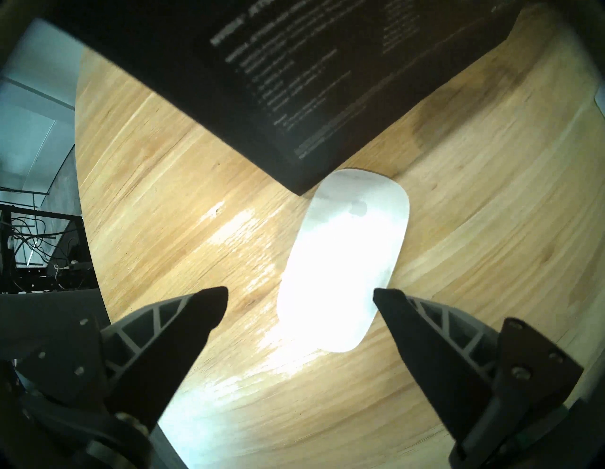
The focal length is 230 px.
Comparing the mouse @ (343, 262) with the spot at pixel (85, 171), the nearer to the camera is the mouse @ (343, 262).
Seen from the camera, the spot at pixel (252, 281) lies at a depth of 16.1 cm.
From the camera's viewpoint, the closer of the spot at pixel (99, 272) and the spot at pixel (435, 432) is the spot at pixel (435, 432).
